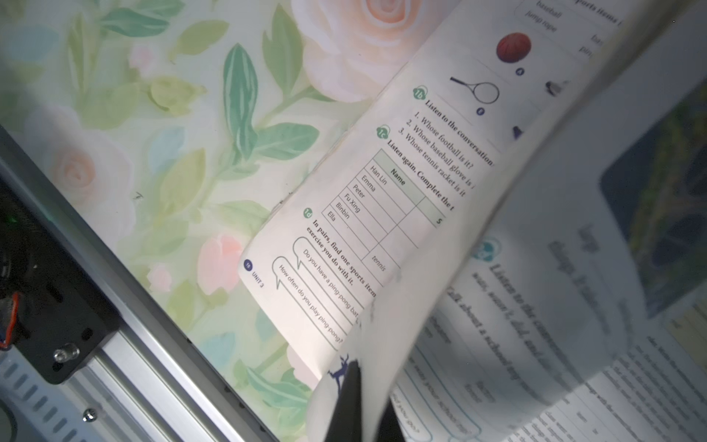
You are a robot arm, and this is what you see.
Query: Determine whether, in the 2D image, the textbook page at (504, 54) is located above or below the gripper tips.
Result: Above
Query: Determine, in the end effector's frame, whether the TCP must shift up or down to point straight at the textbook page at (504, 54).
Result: Up
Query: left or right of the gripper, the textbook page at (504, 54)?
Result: Right
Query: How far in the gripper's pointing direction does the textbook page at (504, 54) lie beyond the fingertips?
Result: 10.5 cm
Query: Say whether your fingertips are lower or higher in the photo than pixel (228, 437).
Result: Higher
